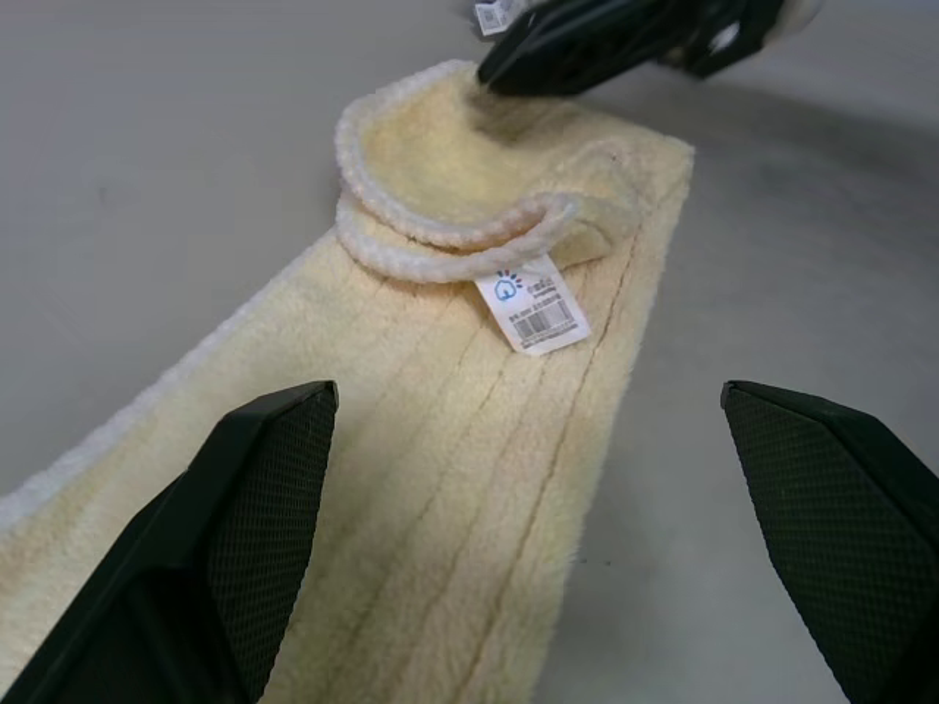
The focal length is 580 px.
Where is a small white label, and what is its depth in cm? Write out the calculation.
Position in the image: (537, 305)
Endpoints: (513, 270), (557, 348)
Size in the image = √((557 − 513)² + (348 − 270)²) = 90 px
Real size ≈ 2.7 cm
Distance = focal length × real size ÷ size in the image = 580 × 2.7 ÷ 90 = 17.4 cm
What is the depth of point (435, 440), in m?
0.153
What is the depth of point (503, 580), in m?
0.130
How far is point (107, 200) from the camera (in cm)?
20.6
